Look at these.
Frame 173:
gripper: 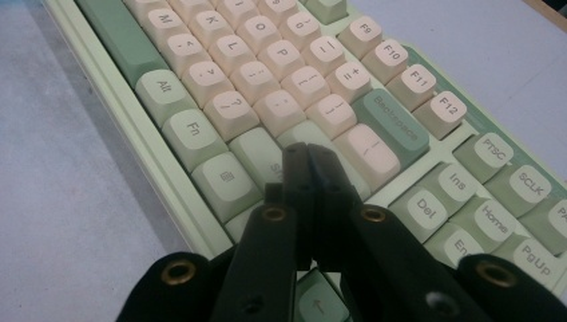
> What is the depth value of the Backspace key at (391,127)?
12.5 cm
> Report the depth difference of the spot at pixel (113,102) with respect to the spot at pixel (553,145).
-8.0 cm
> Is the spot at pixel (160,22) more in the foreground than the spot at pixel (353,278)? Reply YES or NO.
NO
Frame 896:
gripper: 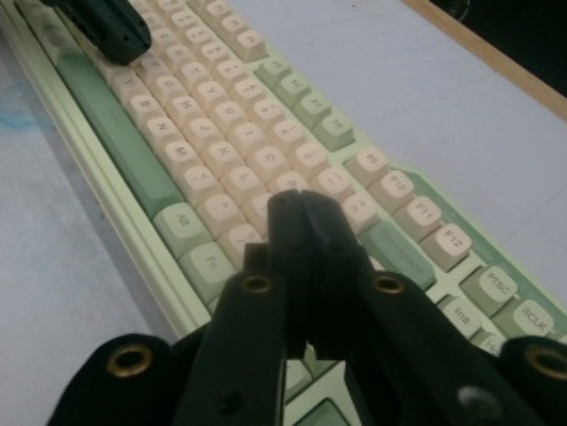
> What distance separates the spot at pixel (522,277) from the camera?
19.1 cm
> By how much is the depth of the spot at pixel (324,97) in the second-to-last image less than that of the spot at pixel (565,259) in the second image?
12.3 cm
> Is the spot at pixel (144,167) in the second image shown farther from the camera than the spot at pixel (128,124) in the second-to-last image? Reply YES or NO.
YES
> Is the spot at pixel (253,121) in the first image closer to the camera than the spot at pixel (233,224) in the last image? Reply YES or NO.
YES
